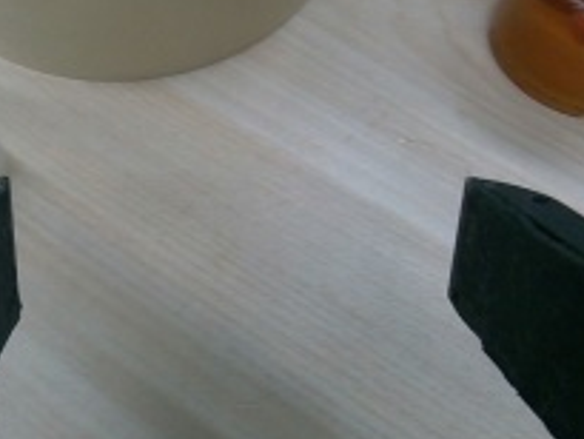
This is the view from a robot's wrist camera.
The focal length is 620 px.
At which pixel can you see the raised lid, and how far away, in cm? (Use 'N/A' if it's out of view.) N/A
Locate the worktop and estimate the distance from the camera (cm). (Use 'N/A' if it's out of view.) [217, 300], 14.2 cm
